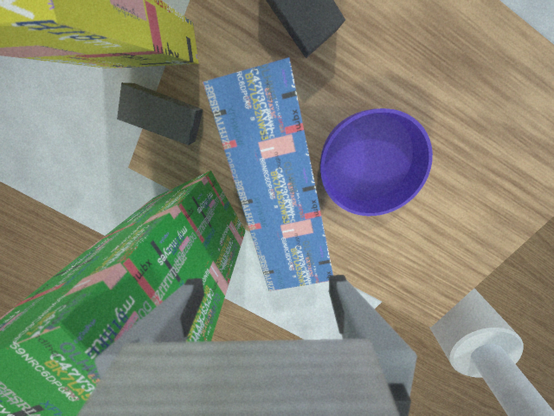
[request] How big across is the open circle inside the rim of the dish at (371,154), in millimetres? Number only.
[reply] 95
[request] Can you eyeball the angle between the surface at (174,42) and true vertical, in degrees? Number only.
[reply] 0
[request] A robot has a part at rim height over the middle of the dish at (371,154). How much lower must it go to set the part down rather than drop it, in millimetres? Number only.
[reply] 28
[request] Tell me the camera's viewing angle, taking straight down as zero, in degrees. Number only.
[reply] 23
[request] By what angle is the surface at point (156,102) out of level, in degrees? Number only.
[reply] 1
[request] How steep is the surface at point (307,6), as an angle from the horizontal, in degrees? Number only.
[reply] 0
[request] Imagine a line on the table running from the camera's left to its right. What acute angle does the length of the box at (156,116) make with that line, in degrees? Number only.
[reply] 20
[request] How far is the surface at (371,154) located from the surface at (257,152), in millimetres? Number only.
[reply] 152
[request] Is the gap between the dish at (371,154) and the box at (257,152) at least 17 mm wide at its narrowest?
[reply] nope
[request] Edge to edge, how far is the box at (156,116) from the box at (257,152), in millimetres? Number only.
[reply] 38
